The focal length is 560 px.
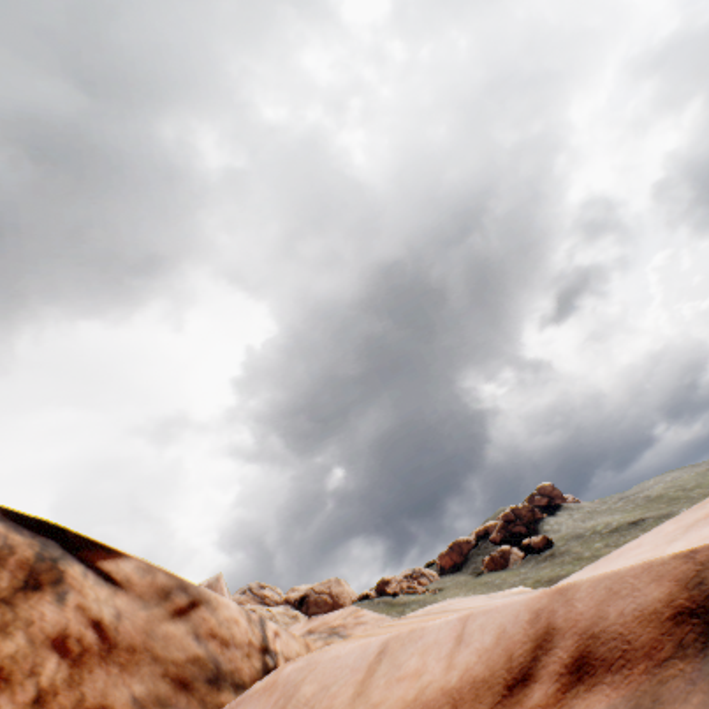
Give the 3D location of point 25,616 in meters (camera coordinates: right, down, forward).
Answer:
(-3.46, 2.80, 6.37)

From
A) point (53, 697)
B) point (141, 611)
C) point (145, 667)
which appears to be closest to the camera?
point (53, 697)

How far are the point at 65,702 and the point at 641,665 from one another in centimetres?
580

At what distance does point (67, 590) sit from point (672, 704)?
678cm

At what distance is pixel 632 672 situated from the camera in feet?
7.93

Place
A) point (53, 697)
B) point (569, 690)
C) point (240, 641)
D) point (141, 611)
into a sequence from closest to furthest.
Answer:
point (569, 690)
point (53, 697)
point (141, 611)
point (240, 641)

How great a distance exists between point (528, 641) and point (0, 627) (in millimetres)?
5584

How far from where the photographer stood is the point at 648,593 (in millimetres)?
2784

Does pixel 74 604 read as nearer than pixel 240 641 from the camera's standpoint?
Yes

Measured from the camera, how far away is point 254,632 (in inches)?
347

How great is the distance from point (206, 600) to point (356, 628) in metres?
18.9

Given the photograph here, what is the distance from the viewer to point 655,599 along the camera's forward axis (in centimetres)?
272

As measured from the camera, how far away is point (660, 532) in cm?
477

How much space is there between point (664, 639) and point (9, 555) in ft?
22.7

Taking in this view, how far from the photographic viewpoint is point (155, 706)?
6.54 meters

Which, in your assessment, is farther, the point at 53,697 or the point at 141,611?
the point at 141,611

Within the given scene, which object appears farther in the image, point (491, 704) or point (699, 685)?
point (491, 704)

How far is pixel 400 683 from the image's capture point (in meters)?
3.67

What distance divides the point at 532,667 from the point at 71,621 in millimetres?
5695

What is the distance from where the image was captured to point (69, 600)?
6.85m

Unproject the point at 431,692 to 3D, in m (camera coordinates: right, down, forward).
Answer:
(0.48, 2.03, 3.35)

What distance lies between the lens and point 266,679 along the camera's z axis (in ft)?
17.4

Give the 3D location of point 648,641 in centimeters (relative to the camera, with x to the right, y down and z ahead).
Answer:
(138, 134, 251)
